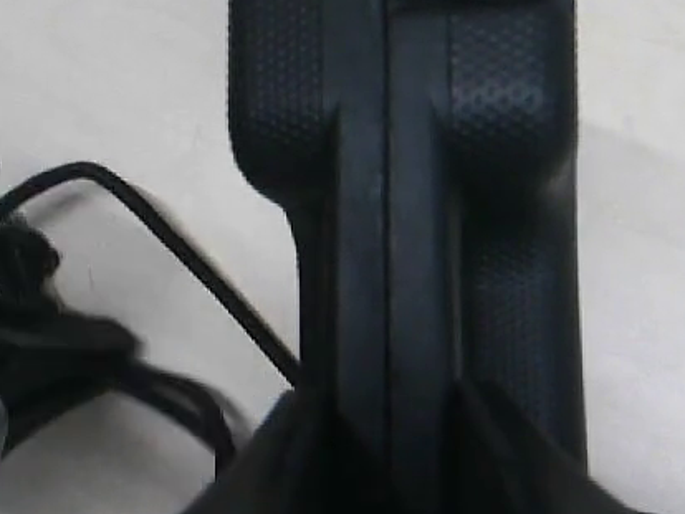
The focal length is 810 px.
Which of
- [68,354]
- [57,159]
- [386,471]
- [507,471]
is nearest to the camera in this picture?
[507,471]

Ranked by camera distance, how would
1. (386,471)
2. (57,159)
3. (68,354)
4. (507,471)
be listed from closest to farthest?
1. (507,471)
2. (386,471)
3. (68,354)
4. (57,159)

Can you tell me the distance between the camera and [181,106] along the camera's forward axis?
0.354m

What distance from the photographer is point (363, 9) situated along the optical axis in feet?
0.398

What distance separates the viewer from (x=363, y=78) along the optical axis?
120mm

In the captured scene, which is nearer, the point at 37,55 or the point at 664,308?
the point at 664,308

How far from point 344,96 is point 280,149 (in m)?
0.013

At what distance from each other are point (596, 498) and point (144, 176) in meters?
0.298

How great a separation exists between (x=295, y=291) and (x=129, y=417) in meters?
0.086

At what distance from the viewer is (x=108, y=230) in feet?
1.154

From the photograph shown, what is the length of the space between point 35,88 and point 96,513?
18.4 cm

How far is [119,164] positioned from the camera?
0.354 m

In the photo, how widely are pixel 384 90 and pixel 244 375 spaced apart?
235mm

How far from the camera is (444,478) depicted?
112 mm

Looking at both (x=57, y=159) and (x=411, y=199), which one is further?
(x=57, y=159)

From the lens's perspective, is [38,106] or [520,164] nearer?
[520,164]

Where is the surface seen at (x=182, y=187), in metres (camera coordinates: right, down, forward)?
(-0.068, -0.030, 0.350)

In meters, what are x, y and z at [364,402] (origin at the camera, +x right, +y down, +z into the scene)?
(0.003, 0.020, 0.114)

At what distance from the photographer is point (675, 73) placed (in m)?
0.327

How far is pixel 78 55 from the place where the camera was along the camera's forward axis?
1.189 ft

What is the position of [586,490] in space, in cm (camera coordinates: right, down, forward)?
(2.5, 2.4, 8.4)

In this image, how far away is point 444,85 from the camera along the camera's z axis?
0.117 metres
